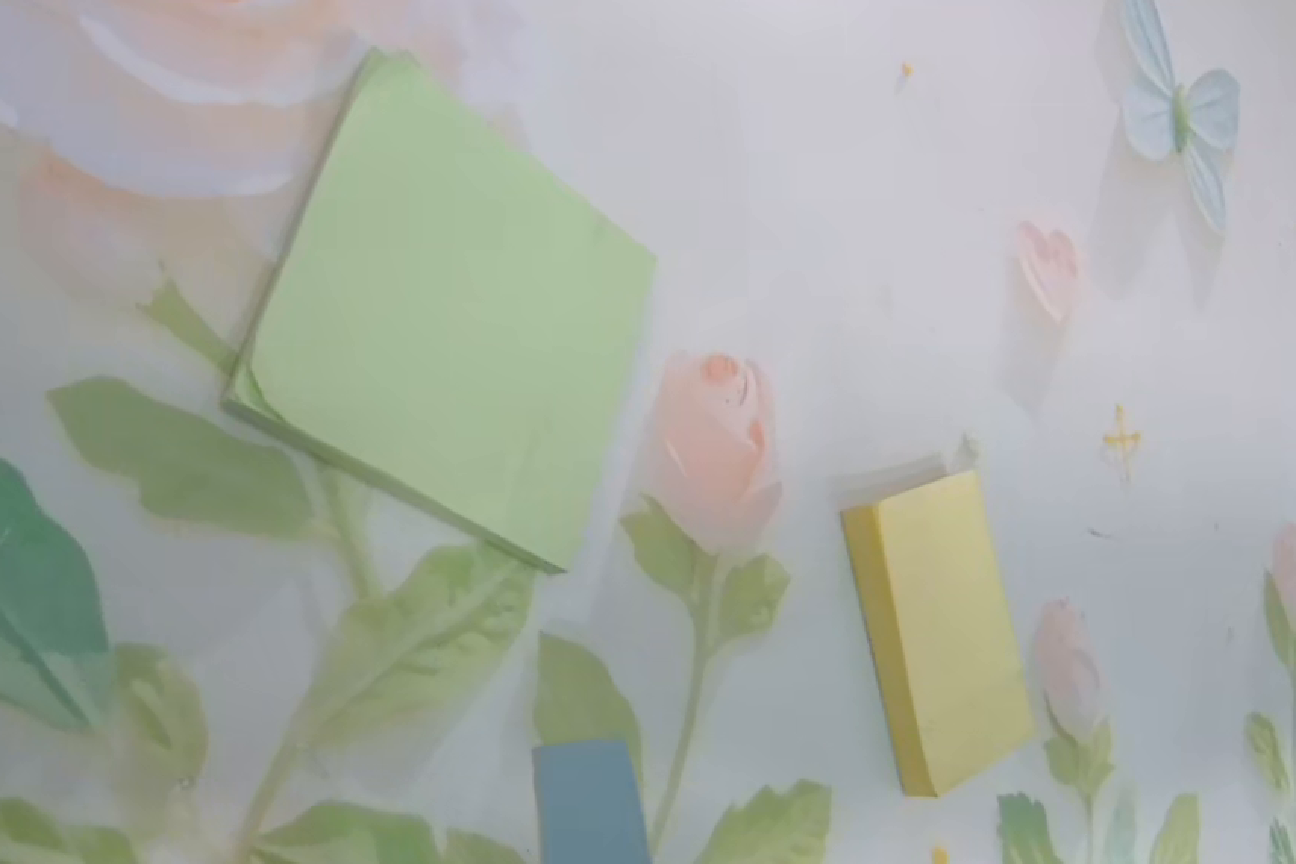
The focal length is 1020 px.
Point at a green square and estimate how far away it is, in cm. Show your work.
Pixel: (443, 344)
Endpoints: (296, 233), (628, 378)
Apparent size = sqrt((628 - 296)^2 + (378 - 233)^2) = 362 px
Actual size ≈ 7.9 cm
Distance from the camera = focal length * actual size / apparent size = 1020 * 7.9 / 362 = 22.3 cm
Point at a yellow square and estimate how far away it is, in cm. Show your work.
Pixel: (948, 661)
Endpoints: (910, 490), (973, 773)
Apparent size = sqrt((973 - 910)^2 + (773 - 490)^2) = 290 px
Actual size ≈ 7.7 cm
Distance from the camera = focal length * actual size / apparent size = 1020 * 7.7 / 290 = 27.1 cm
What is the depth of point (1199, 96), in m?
0.456
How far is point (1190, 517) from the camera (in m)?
0.404
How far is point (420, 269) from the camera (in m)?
0.214
